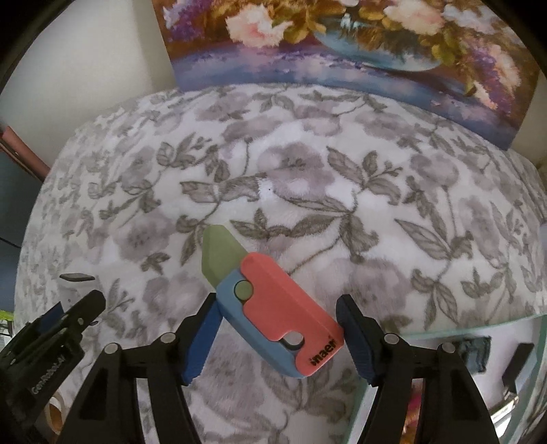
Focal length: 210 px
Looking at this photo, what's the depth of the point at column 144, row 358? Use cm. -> Maybe 6.0 centimeters.
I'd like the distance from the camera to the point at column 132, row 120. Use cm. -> I'd estimate 26.7 centimeters.
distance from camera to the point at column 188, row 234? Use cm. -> It's about 17.7 centimeters away.
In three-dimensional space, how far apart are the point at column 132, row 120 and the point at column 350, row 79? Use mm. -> Roughly 366 millimeters in a straight line.
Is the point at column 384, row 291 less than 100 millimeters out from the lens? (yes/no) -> No.
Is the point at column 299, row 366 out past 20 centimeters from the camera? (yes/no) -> No.
